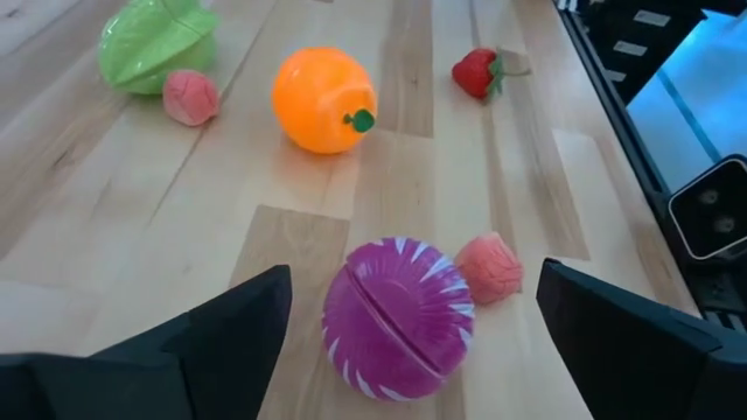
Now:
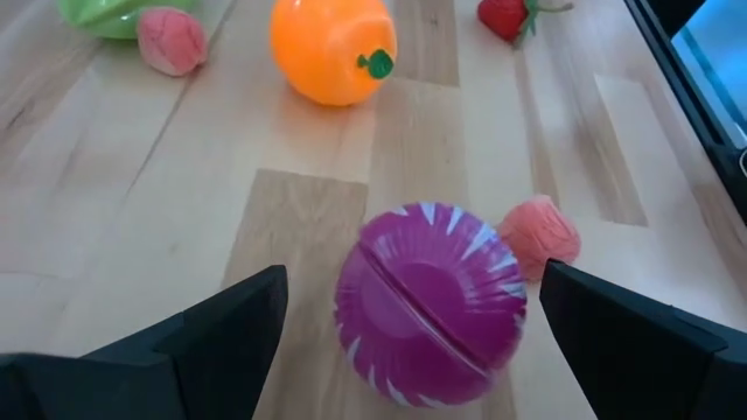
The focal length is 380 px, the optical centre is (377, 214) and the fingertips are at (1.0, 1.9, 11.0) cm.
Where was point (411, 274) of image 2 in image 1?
[382, 291]
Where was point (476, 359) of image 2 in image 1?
[430, 363]
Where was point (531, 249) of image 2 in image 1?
[480, 276]
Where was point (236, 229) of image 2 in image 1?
[237, 255]
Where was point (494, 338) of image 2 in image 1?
[444, 347]
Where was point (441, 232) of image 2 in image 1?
[407, 260]
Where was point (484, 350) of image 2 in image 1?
[437, 356]
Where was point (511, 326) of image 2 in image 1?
[459, 338]
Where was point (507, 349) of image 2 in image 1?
[455, 357]
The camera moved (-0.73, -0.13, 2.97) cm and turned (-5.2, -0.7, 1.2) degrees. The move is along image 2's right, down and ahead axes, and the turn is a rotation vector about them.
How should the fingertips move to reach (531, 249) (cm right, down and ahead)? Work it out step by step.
Same point in image 1: (480, 276)
Lens distortion: small
Corrected for the turn = (480, 276) rotated by (5.2, 0.7, -1.2) degrees = (485, 239)
Disparity in x = 485 − 531 = -46 px
Pixels from centre = 485 − 377 = 108 px
Depth = (focal length × move right − pixels from centre × move ahead) ÷ disparity = (380 × (-0.73) − 108 × 2.97) ÷ (-46) = (-277.4 − 320.76) ÷ (-46) = -598.16 ÷ (-46) = 13.0 cm
Right of the camera = (x − centre x) × depth ÷ focal length = (531 − 377) × 13.0 ÷ 380 = 5.3 cm
Down from the camera = (y − centre y) × depth ÷ focal length = (249 − 214) × 13.0 ÷ 380 = 1.2 cm
Offset = (right, down, depth) − fingertips = (5.3, 1.2, 13.0) − (1.0, 1.9, 11.0) = (4.3, -0.7, 2.0) cm
Between the fingers? no
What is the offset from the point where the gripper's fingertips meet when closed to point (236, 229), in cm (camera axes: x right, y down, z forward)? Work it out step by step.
Same point in image 1: (237, 255)
Lens distortion: small
Corrected for the turn = (237, 255) rotated by (5.2, 0.7, -1.2) degrees = (244, 223)
Disparity in x = 244 − 236 = 8 px, too small to triangulate
Depth by eye ≈ 14.1 cm
Right of the camera = (x − centre x) × depth ÷ focal length = (236 − 377) × 14.1 ÷ 380 = -5.2 cm
Down from the camera = (y − centre y) × depth ÷ focal length = (229 − 214) × 14.1 ÷ 380 = 0.6 cm
Offset = (right, down, depth) − fingertips = (-5.2, 0.6, 14.1) − (1.0, 1.9, 11.0) = (-6.2, -1.3, 3.1) cm
Between the fingers? no
